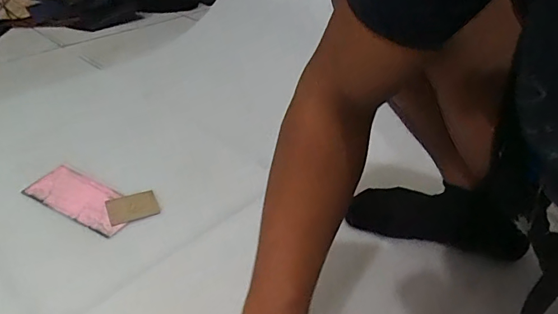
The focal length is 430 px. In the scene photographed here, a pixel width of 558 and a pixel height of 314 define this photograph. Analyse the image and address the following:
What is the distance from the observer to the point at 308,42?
3.990ft

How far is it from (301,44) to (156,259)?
80.7 centimetres

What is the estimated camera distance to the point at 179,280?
55.2 centimetres

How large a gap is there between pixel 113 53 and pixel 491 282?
1.000 meters

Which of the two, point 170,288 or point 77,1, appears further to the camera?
point 77,1

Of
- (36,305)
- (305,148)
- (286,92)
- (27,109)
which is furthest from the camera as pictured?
(286,92)

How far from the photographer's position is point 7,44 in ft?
3.578

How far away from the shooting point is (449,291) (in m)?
0.563

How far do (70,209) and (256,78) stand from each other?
68.2 centimetres

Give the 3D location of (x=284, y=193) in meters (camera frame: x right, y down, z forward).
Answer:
(0.005, 0.033, 0.388)

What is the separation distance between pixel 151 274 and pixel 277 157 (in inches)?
10.67

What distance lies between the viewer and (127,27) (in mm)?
1232

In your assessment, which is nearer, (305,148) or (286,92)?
(305,148)

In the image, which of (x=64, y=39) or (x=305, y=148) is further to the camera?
(x=64, y=39)

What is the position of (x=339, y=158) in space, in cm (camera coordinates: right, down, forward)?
(5.4, 0.2, 38.7)

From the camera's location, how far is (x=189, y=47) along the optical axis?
1108mm

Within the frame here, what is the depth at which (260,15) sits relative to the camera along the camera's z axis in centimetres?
112.5

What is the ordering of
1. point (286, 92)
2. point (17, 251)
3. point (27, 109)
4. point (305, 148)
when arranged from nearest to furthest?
1. point (305, 148)
2. point (17, 251)
3. point (27, 109)
4. point (286, 92)

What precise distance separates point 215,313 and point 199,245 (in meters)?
0.109

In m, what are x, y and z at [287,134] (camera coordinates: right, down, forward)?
(0.008, -0.020, 0.388)

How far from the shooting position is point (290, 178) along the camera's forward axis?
15.21 inches

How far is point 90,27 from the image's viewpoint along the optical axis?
4.058 ft

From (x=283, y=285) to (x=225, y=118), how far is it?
85.8cm
